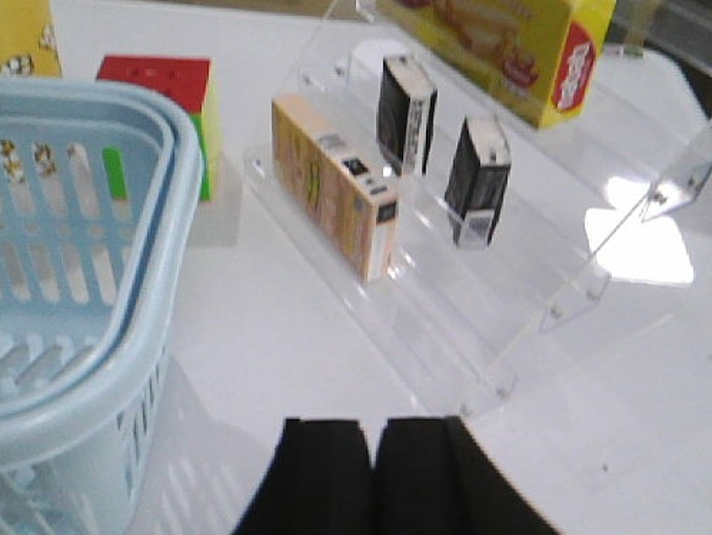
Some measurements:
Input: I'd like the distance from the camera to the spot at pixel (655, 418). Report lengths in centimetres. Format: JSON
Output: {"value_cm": 48.1}
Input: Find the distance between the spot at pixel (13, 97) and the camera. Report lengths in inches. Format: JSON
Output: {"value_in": 15.0}
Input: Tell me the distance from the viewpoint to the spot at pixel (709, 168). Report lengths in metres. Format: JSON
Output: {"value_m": 0.409}
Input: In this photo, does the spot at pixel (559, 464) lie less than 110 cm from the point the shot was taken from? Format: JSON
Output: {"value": true}
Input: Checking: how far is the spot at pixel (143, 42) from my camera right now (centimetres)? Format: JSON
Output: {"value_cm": 79.2}
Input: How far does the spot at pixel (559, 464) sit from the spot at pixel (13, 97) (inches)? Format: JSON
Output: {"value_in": 15.2}
